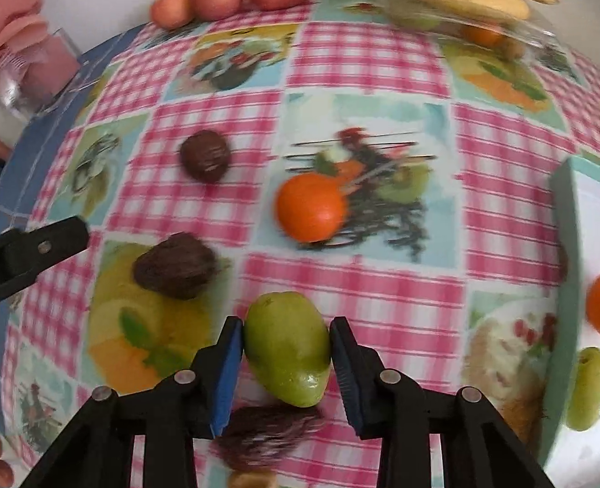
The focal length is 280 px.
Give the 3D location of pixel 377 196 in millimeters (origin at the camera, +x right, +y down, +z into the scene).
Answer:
(45, -27, 156)

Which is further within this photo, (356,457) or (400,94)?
(400,94)

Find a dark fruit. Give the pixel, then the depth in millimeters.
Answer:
[267, 437], 103 millimeters

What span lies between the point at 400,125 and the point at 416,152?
0.023 meters

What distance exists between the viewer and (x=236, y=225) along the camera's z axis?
165mm

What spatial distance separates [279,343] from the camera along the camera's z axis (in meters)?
0.101

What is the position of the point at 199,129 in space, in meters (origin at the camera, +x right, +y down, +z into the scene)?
(-0.077, -0.090, 0.195)

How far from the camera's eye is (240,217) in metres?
0.166

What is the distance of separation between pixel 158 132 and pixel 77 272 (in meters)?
0.138

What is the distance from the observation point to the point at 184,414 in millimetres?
60

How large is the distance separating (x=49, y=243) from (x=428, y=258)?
7.27 inches

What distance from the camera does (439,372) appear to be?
0.398ft

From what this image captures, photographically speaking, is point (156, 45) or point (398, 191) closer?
point (398, 191)

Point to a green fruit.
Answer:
(588, 389)

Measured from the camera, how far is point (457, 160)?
15.3 cm

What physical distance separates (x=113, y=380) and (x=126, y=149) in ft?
0.636

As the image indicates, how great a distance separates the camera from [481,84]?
16.5 cm

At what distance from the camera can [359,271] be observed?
145 millimetres

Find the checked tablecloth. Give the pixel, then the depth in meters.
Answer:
(376, 304), 0.138 meters

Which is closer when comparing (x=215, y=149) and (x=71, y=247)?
(x=71, y=247)
